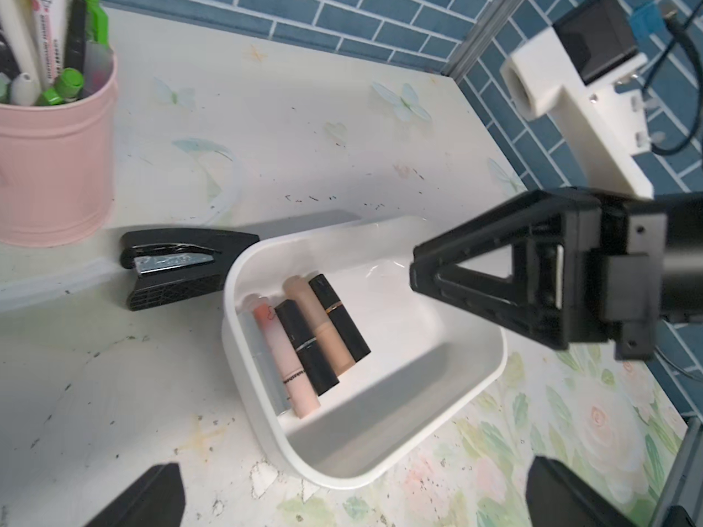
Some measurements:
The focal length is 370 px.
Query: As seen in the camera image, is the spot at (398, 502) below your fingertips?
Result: Yes.
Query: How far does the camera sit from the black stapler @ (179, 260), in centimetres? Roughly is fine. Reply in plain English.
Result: Maybe 27cm.
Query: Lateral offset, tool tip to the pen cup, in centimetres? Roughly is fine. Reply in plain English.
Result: Looks like 17cm left.
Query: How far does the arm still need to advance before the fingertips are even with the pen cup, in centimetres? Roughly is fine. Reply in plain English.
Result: 13cm along the approach axis.
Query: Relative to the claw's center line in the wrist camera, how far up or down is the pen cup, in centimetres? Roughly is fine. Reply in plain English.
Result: Just 4cm up.
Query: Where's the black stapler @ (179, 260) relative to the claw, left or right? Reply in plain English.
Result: Should be left.
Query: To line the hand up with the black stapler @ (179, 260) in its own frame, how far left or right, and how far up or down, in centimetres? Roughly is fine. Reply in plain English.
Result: Shift 13cm left and 4cm down.
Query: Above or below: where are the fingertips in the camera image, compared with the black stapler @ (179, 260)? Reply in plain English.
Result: The fingertips appear below the black stapler @ (179, 260) in the camera image.
